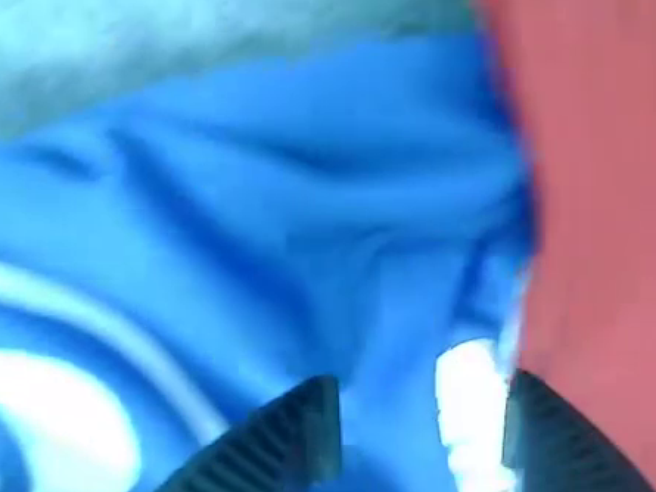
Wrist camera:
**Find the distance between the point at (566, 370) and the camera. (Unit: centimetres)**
13.5 centimetres.

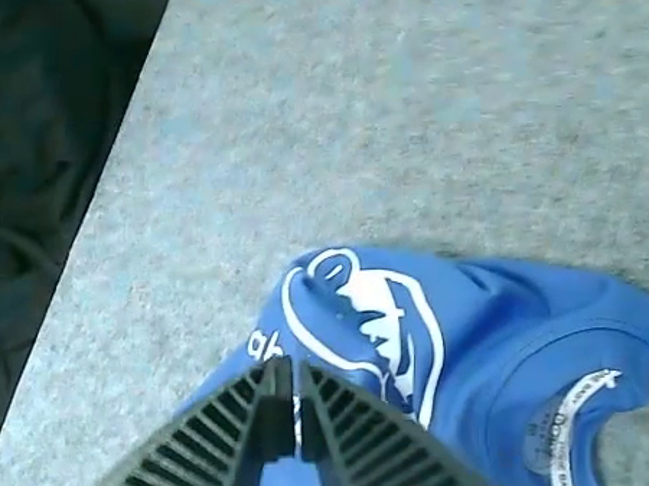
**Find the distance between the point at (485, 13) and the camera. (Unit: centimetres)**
40.5 centimetres.

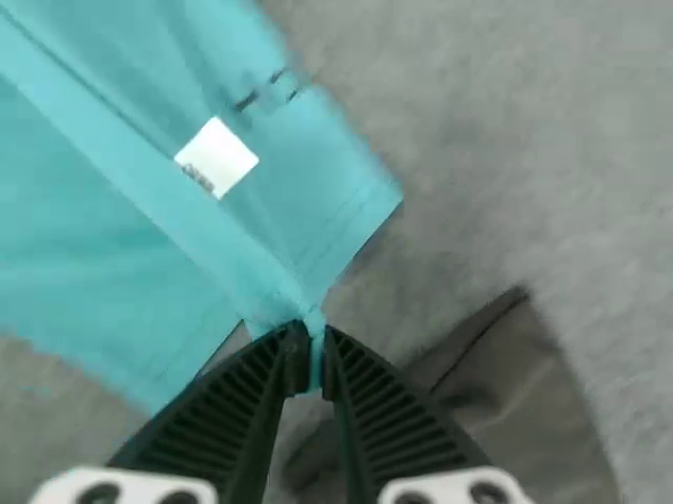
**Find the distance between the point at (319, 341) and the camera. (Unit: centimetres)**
13.5 centimetres.

